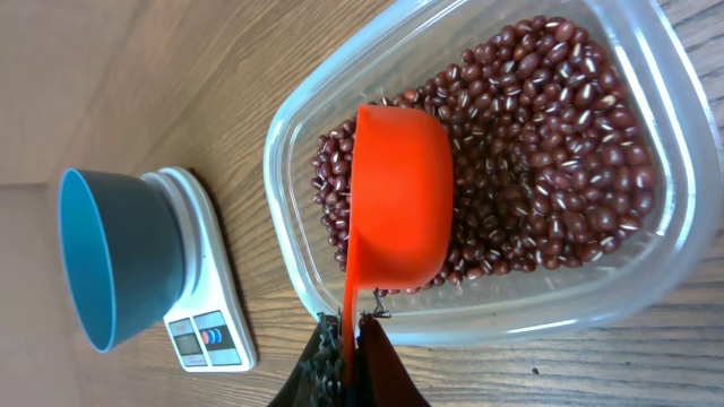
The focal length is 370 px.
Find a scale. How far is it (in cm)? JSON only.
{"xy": [205, 321], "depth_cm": 36.5}
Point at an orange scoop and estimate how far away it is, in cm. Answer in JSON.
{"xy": [401, 214], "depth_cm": 10.2}
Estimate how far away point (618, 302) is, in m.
0.096
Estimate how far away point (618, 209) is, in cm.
11.5
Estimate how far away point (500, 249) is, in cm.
14.1
